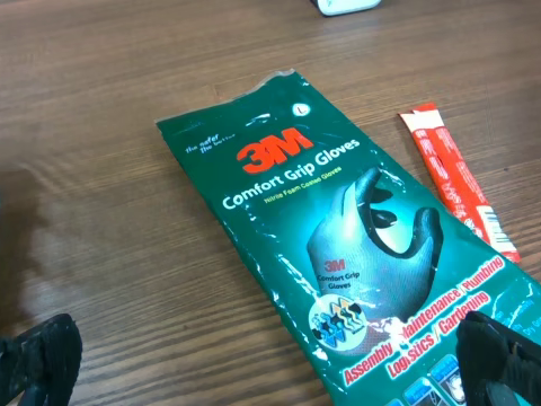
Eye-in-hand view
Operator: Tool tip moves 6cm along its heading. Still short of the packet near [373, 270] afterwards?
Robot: yep
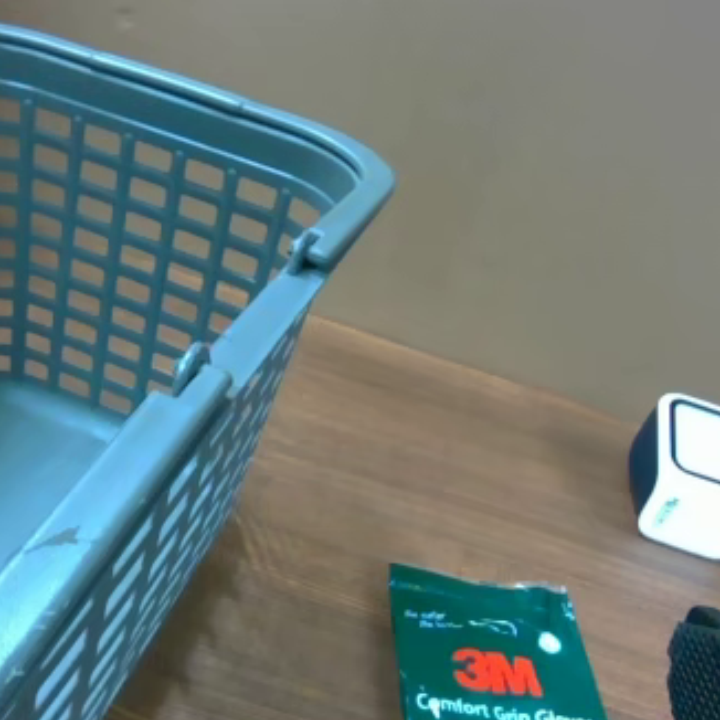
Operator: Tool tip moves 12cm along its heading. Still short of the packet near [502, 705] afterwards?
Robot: yep
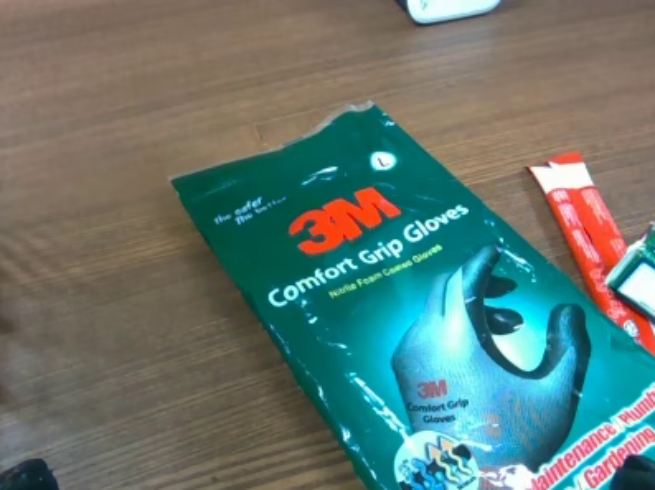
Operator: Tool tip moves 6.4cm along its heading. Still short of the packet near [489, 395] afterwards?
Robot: yep
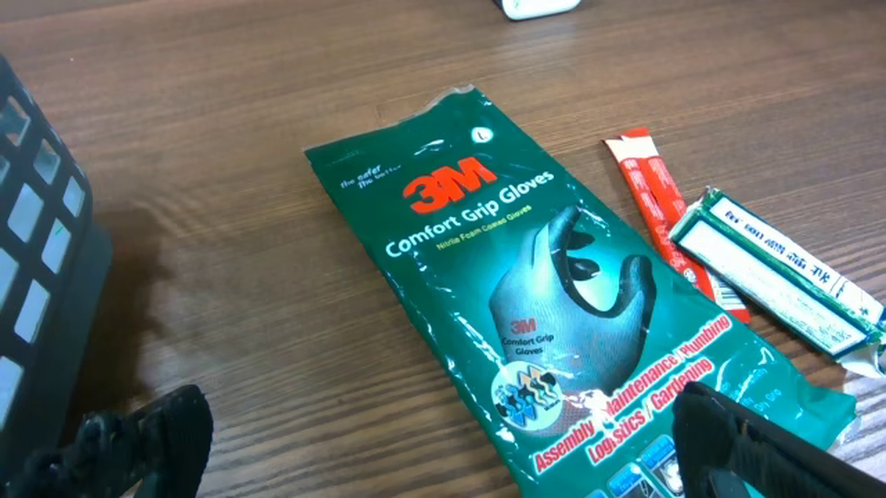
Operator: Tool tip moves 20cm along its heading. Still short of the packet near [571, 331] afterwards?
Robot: nope
